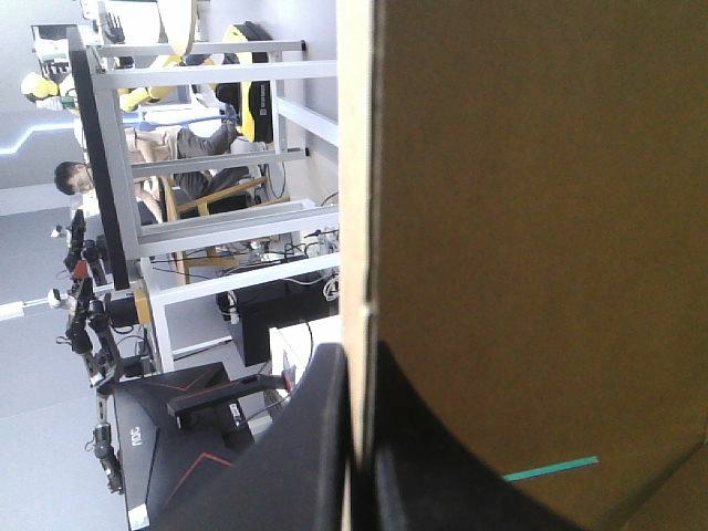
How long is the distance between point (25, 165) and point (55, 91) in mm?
2233

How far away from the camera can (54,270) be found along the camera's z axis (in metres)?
3.787

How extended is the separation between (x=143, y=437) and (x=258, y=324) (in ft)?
2.670

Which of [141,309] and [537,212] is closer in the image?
[537,212]

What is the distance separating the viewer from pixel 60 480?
8.157 feet

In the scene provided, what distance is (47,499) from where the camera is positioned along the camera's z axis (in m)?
2.408

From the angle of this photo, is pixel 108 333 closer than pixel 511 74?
No

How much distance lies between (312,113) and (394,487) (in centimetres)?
245.2

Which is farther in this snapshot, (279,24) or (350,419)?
(279,24)

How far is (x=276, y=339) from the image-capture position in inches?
77.43

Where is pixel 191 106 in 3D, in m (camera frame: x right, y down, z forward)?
(-1.067, -0.889, 3.720)

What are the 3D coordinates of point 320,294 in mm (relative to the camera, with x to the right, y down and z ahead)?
(-131, 255, 2442)

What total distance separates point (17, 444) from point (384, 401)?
317.4 centimetres

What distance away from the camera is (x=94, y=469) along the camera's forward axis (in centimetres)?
253.5

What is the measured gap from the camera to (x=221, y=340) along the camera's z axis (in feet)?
8.939

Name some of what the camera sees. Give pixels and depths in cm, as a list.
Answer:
- board (531, 222): 14.6 cm

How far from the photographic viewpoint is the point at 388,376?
0.323 feet

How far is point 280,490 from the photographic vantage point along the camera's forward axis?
0.217 feet
